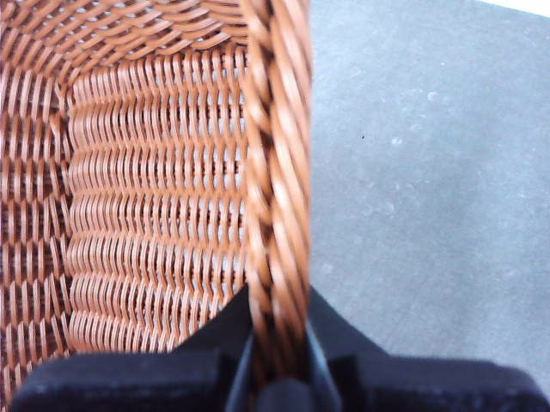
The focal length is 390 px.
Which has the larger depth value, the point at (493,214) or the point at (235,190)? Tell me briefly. the point at (493,214)
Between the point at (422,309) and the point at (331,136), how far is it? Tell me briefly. Around 22.9 cm.
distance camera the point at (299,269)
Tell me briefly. Roughly 9.1 cm from the viewpoint.
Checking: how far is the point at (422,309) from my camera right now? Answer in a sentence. I'd say 39.4 cm.
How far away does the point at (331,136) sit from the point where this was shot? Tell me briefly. Looks like 48.7 cm.
